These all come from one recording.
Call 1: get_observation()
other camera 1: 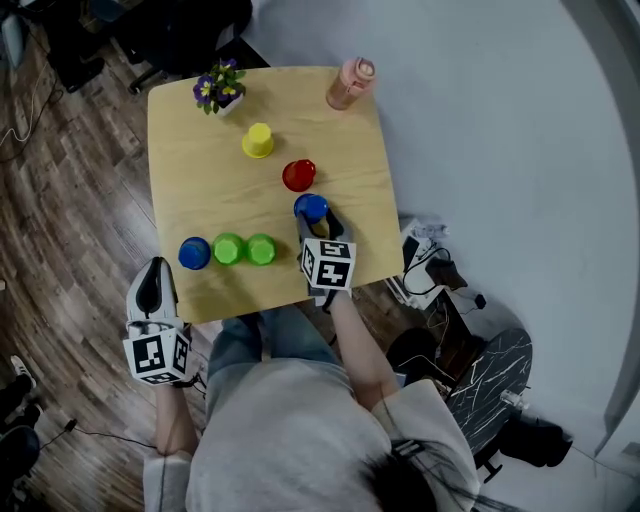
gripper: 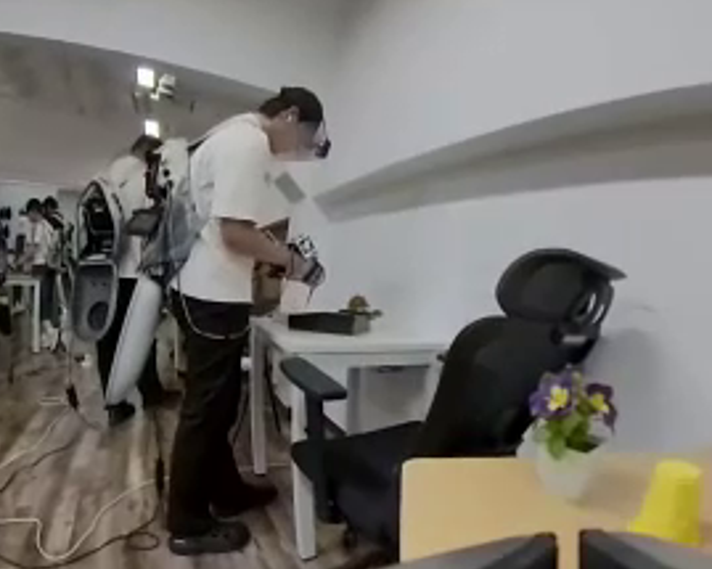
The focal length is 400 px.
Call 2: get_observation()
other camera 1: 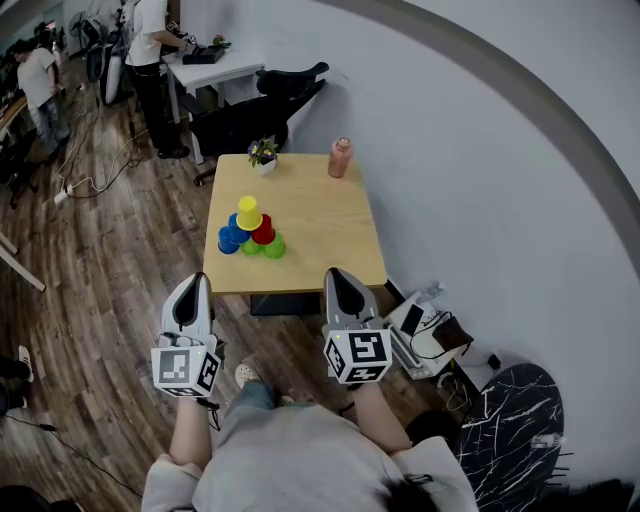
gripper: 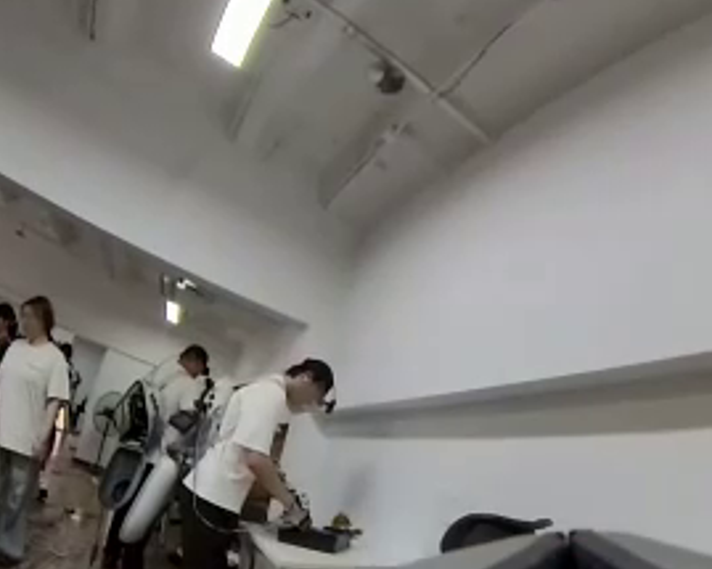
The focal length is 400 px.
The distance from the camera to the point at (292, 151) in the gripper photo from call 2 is 3.45 m.
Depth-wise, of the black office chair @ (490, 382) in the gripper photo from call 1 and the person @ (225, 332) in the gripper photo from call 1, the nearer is the black office chair.
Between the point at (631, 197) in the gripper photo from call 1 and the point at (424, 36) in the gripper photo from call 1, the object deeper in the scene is the point at (424, 36) in the gripper photo from call 1.
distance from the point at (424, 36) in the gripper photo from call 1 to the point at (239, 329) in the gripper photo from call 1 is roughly 1.47 m
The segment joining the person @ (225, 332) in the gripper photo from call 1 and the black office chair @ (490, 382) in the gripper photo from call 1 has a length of 0.95 m.
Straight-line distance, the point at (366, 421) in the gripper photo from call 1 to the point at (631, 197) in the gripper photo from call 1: 1.66 m.
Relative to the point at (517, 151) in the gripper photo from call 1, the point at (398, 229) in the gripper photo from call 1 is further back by 0.72 m.
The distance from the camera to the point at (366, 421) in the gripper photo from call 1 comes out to 2.04 m.
